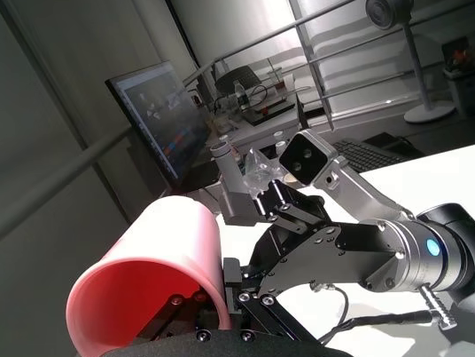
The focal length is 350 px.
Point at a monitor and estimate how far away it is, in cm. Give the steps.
Location: (151, 95)
Edge pixels: (136, 71), (192, 161)
Size in the image = sqrt((192 - 136)**2 + (161 - 71)**2) = 106 px
Real size ~ 35.7 cm
Depth = focal length * real size / size in the image = 350 * 35.7 / 106 = 117.9 cm
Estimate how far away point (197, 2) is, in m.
3.01
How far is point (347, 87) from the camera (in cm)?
296.7
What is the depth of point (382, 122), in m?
2.82
